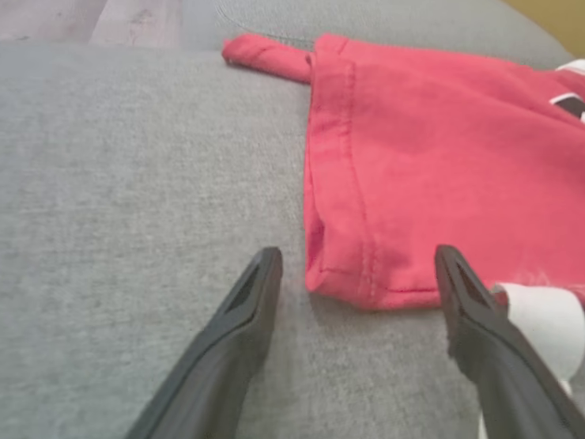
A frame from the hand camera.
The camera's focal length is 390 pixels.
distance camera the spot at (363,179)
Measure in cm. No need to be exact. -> The depth is 15 cm.
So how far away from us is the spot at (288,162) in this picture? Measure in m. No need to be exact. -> Its depth is about 0.16 m.
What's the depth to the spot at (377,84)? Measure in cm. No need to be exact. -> I'd estimate 17 cm.
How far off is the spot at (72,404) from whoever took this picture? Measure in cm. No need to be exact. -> The camera is 9 cm from the spot at (72,404).
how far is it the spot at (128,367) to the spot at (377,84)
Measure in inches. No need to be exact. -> 6 in
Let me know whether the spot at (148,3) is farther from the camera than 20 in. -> yes
